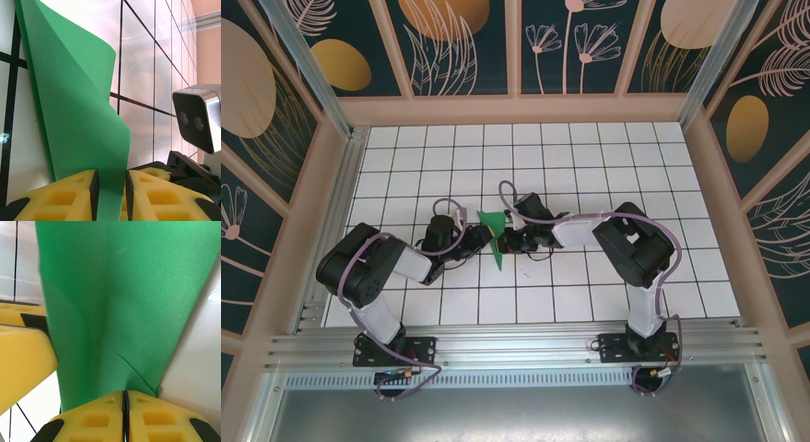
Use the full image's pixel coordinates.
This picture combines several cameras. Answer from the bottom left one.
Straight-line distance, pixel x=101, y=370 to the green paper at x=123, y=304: 4 cm.
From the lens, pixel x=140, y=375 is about 9 cm away.
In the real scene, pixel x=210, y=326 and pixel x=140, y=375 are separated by 4 cm, point to point.
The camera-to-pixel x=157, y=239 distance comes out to 7 cm.
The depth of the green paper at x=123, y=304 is 8 cm.
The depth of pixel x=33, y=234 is 15 cm.
